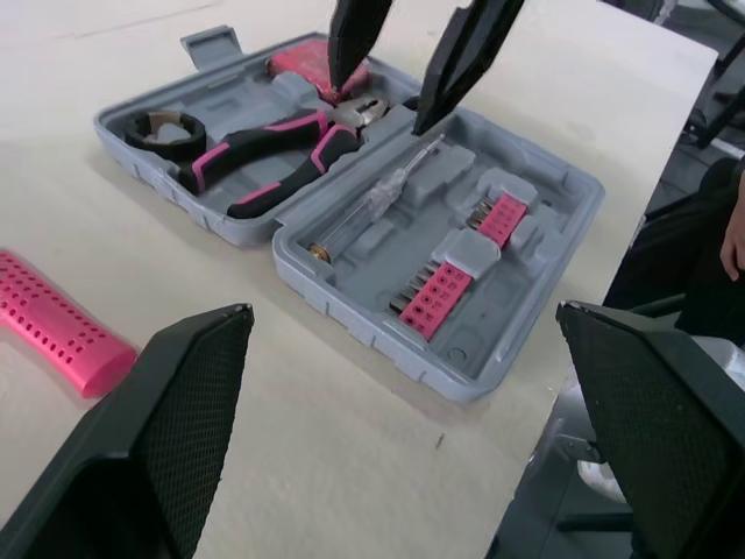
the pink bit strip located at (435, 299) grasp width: 16 mm.
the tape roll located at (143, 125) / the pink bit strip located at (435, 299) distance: 191 mm.
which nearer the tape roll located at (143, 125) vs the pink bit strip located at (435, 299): The pink bit strip.
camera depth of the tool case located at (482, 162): 307 mm.
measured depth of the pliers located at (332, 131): 275 mm.
